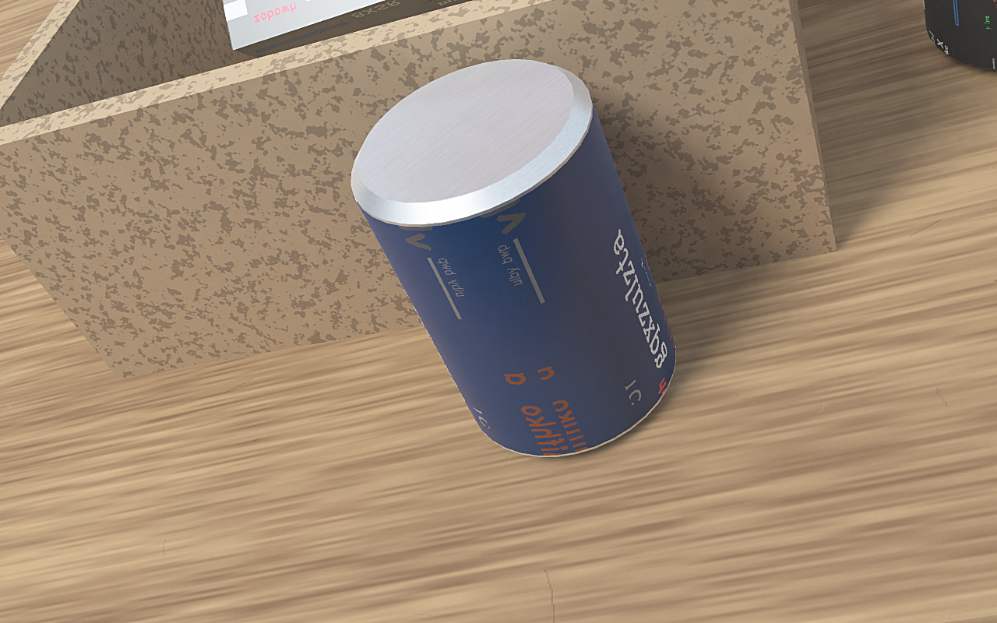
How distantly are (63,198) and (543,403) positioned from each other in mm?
199

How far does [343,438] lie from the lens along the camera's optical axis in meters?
0.414

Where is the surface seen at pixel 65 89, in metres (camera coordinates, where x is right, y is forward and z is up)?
(-0.178, 0.466, 0.091)

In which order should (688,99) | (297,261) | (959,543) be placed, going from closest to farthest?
(959,543)
(688,99)
(297,261)

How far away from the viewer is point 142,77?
0.520 metres

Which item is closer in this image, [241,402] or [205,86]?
[205,86]

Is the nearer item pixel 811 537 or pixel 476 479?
pixel 811 537

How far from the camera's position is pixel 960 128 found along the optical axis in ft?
1.379

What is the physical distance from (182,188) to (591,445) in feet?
0.570

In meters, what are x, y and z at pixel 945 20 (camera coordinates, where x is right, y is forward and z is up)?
(0.170, 0.433, 0.111)

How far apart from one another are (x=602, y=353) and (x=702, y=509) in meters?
0.055

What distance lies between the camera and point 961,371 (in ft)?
1.125

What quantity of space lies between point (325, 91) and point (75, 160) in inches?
3.96

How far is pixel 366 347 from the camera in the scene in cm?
44.7

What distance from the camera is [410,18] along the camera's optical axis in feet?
1.195

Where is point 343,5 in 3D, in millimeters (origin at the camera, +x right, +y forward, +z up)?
(-60, 438, 118)

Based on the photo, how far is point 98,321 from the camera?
0.464m

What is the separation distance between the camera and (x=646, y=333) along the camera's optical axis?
0.355 m

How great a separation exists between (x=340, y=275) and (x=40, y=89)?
5.68 inches

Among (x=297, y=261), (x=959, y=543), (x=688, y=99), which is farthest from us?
(x=297, y=261)

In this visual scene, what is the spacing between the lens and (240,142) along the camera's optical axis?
391mm

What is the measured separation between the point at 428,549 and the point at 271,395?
0.114 metres

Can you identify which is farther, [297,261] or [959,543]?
[297,261]
